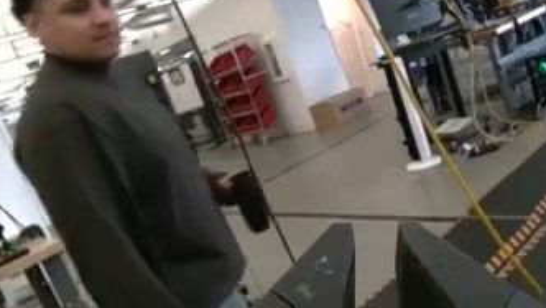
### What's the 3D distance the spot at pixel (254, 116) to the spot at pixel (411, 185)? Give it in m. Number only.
2.81

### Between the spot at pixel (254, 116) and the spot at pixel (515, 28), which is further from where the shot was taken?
spot at pixel (254, 116)

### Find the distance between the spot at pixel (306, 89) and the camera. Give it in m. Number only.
6.00

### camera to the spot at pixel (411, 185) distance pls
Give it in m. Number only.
3.68

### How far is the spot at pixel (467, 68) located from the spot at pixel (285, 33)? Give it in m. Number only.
2.25

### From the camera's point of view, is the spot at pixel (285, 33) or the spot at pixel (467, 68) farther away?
spot at pixel (285, 33)

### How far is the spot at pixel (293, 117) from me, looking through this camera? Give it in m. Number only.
6.12

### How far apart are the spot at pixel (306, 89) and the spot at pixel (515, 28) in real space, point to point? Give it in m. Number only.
2.35

